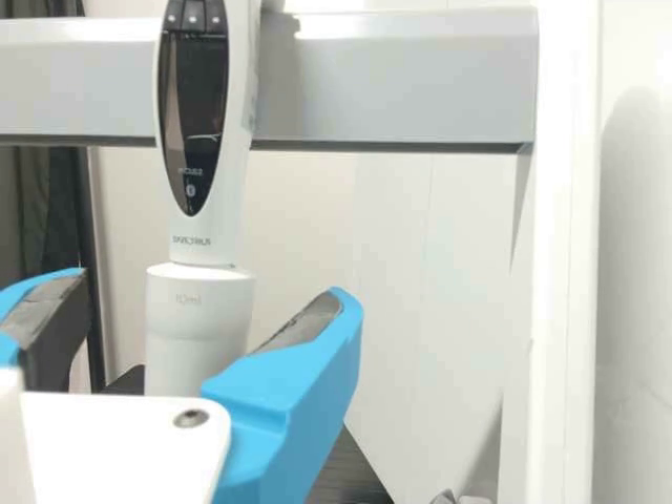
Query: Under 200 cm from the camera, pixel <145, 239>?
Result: Yep
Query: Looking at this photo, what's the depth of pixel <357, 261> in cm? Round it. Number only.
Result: 46
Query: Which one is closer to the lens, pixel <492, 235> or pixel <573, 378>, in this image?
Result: pixel <573, 378>
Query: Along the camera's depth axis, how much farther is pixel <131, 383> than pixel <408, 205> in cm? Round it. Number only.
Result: 47
